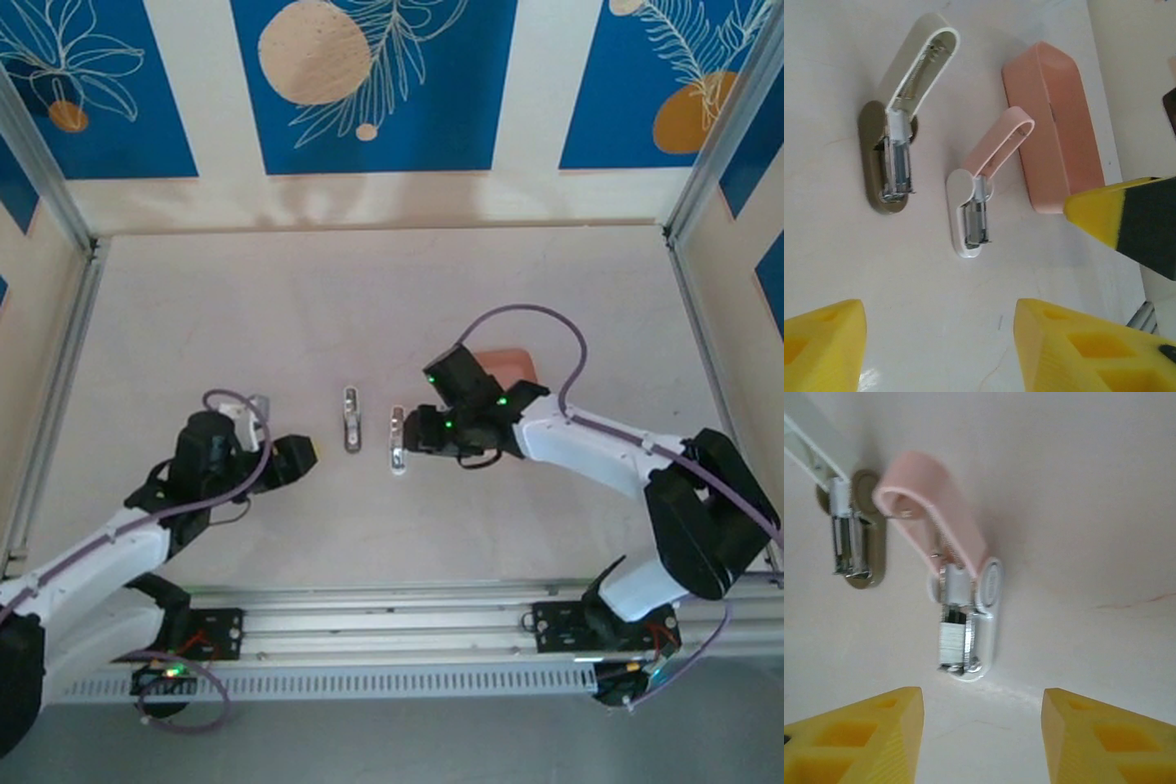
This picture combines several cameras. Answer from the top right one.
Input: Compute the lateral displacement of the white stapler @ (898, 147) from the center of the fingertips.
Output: 2.4 cm left
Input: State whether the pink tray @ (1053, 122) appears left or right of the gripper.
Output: right
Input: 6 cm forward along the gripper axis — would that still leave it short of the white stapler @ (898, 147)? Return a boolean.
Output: true
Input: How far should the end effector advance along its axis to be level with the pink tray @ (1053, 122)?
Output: 23.7 cm
